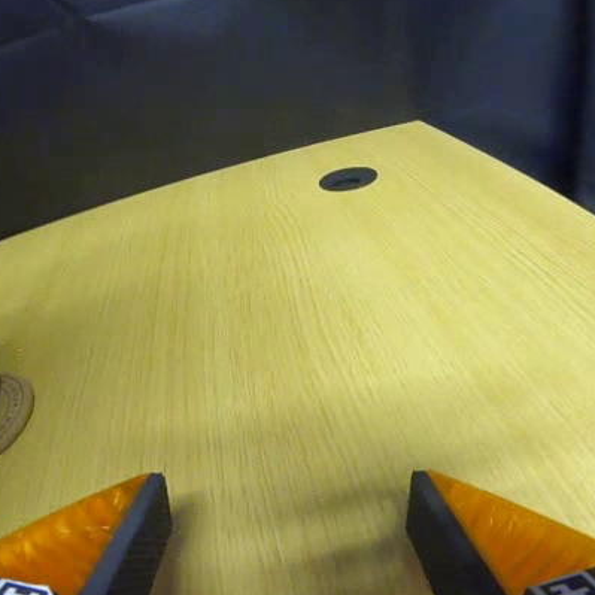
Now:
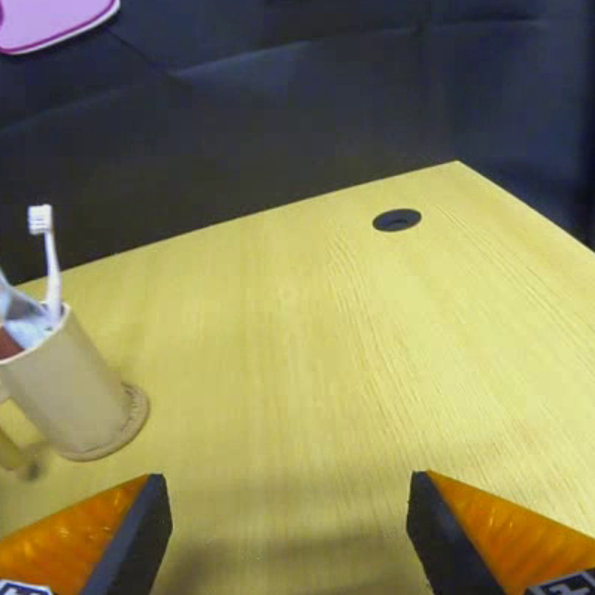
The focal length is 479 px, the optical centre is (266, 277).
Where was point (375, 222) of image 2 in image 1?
[322, 182]
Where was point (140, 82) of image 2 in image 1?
[56, 30]
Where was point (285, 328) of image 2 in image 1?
[207, 306]
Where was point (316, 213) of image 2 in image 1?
[254, 174]
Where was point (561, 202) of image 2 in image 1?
[540, 163]
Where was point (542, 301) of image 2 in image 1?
[534, 268]
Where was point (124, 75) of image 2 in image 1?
[39, 23]
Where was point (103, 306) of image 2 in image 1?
[10, 280]
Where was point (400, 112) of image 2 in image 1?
[352, 63]
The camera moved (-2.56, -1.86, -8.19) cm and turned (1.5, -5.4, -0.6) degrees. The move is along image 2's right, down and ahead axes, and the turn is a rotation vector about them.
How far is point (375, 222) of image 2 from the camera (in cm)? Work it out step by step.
Same point in image 1: (322, 182)
Lens distortion: too large to triangulate
Depth by eye ≈ 51.0 cm
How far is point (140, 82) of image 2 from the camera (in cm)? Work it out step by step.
Same point in image 1: (56, 30)
Lens distortion: too large to triangulate
Depth by eye ≈ 49.1 cm
